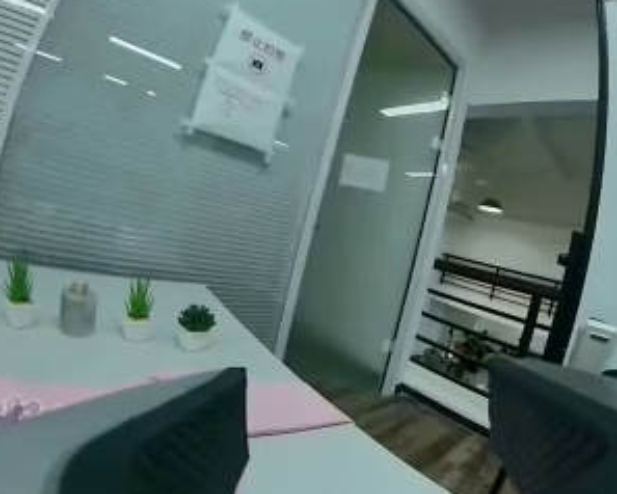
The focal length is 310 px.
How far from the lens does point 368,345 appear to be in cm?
191.5

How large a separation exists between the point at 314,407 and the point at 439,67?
2090mm

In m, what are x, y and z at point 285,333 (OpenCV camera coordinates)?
(-0.107, 0.387, 1.408)

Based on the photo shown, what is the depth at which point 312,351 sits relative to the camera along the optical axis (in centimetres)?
167.0

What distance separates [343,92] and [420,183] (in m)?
0.863

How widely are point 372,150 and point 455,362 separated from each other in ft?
5.661

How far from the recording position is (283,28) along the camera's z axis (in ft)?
3.511

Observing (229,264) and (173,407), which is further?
(229,264)

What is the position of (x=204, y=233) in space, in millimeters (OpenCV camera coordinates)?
(-372, -45, 1117)

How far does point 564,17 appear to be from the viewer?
137.3cm

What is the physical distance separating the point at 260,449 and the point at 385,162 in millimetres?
1564

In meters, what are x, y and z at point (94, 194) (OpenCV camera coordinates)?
(-0.655, -0.146, 0.882)

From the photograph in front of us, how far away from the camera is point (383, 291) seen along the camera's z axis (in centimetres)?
188.4

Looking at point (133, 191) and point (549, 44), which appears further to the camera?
point (549, 44)

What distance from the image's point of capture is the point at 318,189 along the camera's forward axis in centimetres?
134.4

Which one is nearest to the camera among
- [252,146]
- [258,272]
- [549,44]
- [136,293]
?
[136,293]

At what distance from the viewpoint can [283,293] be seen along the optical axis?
1374 millimetres

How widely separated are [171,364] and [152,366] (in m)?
0.035

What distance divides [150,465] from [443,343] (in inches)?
99.83

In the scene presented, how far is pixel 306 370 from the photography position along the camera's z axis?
5.492 feet

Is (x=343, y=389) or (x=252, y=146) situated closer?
(x=252, y=146)

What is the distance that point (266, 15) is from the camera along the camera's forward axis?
1.022 meters

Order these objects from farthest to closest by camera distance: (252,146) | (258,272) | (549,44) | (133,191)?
(549,44) → (258,272) → (252,146) → (133,191)
